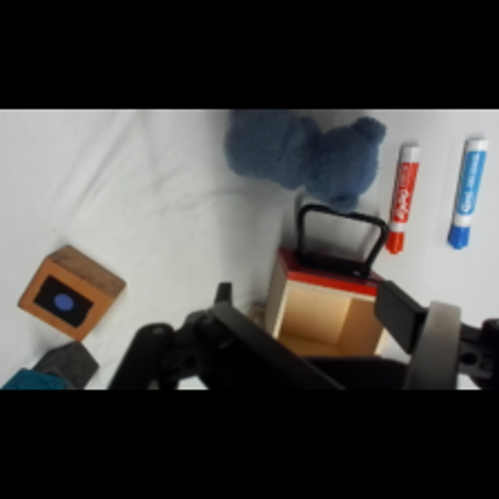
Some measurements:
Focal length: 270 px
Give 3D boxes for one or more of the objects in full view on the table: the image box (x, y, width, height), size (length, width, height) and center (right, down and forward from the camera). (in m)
- blue teddy bear: [225, 109, 160, 105], [0.135, 0.079, 0.074], [0.047, -0.097, 0.265] m
- blue marker: [448, 140, 40, 110], [0.118, 0.022, 0.017], [0.244, -0.060, 0.305] m
- red marker: [385, 147, 36, 107], [0.117, 0.021, 0.019], [0.171, -0.054, 0.307] m
- wooden block: [20, 247, 105, 94], [0.092, 0.090, 0.038], [-0.220, 0.055, 0.344] m

